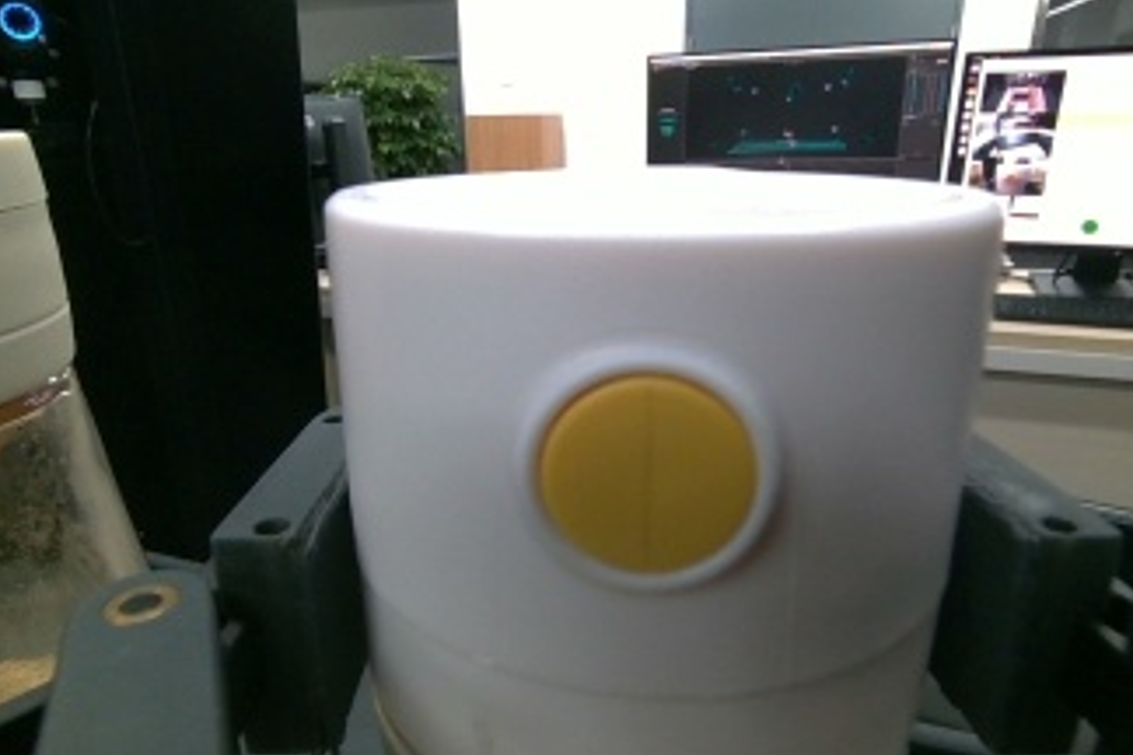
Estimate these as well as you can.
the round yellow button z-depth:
5.8 centimeters
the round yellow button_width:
1.7 centimeters
